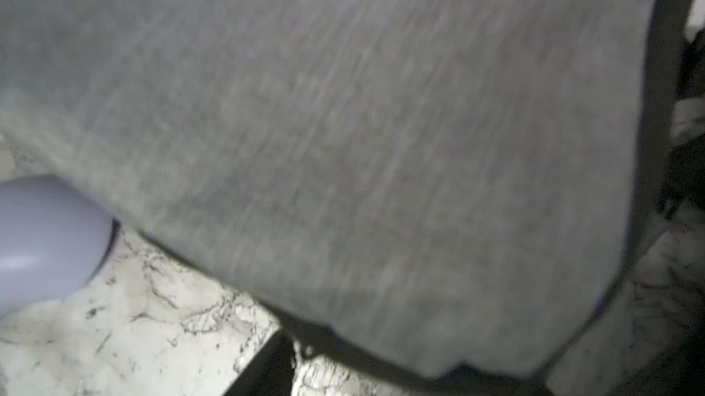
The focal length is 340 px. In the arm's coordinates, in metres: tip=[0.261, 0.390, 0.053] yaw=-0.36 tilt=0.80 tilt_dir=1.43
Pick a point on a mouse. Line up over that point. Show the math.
Mouse: pixel (11, 244)
Where the gripper would land: (415, 340)
Offset right in the image ≈ -0.169 m
Offset up in the image ≈ 0.032 m
Image right, in the arm's axes = (cos(yaw), sin(yaw)) = (cos(-0.36), sin(-0.36)) = (0.936, -0.352)
Image up, in the arm's axes = (-sin(yaw), cos(yaw)) = (0.352, 0.936)
Move = offset right × image right + offset up × image up = -0.169 × (0.936, -0.352) + 0.032 × (0.352, 0.936) = (-0.147, 0.089) m
New position = tip + move = (0.261, 0.390) + (-0.147, 0.089) = (0.114, 0.479) m
Length of the move = √((-0.147)² + 0.089²) = 0.172 m
Lined up before moving (within 0.02 m)? 0.172 ≥ 0.02, so no
